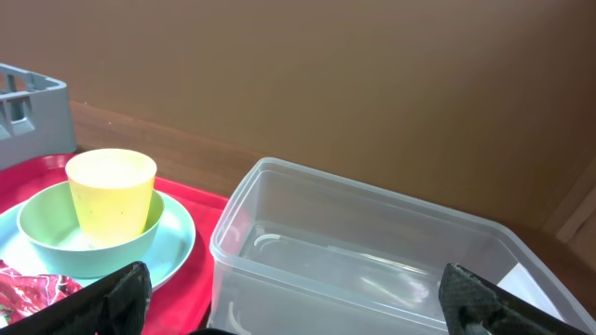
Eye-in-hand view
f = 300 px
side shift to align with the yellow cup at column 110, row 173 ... Left 17.3cm.
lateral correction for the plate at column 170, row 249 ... Left.
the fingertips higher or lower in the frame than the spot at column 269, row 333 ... Higher.
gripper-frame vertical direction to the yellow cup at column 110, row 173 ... Down.
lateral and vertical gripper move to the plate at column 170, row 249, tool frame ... Left 13.3cm, down 14.2cm.
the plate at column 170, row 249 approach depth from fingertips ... 18.2cm.
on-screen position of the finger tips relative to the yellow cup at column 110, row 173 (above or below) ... Below.
